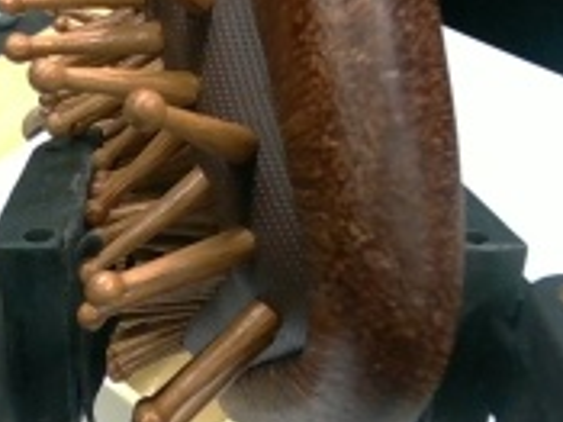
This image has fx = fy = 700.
How far away from the viewer does the point at (403, 278) sit? (Unit: m)
0.067 m
How much distance separates the camera from the point at (24, 230)? (Unit: m)
0.080 m
Can you tell how far the point at (233, 40) is from the camera? (Unit: m)
0.083 m
